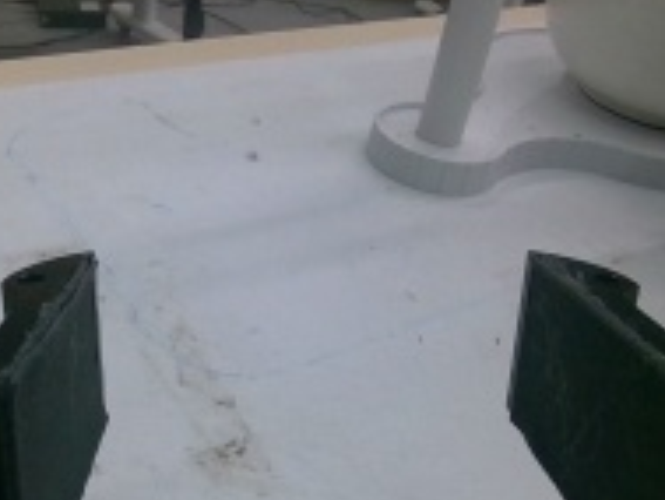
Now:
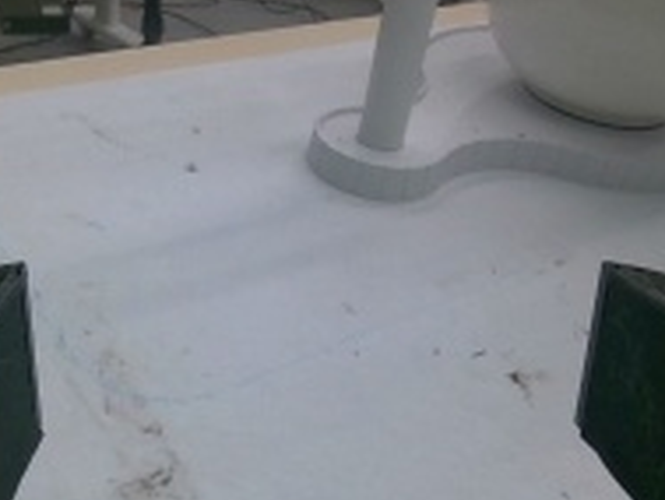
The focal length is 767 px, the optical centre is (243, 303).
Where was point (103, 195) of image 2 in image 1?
[169, 179]
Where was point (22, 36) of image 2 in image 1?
[60, 31]
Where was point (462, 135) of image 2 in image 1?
[519, 133]
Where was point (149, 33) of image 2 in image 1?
[189, 29]
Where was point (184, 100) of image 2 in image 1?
[244, 91]
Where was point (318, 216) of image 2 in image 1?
[378, 207]
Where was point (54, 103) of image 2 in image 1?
[118, 90]
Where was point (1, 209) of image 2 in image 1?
[71, 189]
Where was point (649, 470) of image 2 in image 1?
on the gripper
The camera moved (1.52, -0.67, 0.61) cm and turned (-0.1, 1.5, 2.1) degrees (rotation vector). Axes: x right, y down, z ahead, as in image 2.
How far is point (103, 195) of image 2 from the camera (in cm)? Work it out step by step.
In image 1: (169, 179)
Lens distortion: small
Without the rotation = (169, 179) rotated by (0.1, -1.5, -2.1) degrees = (144, 180)
Parallax in x = 144 - 103 = 41 px
Pixels from centre = 144 - 243 = -99 px
Depth = (focal length · move right - pixels from centre · move ahead) / parallax = (767 · 1.52 - (-99) · 0.61) / 41 = (1165.84 - (-60.39)) / 41 = 1226.23 / 41 = 29.9 cm
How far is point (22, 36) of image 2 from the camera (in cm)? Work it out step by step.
In image 1: (60, 31)
Lens distortion: small
Without the rotation = (60, 31) rotated by (0.1, -1.5, -2.1) degrees = (29, 35)
Parallax in x = 29 - 22 = 7 px, too small to triangulate
Depth by eye ≈ 201.9 cm
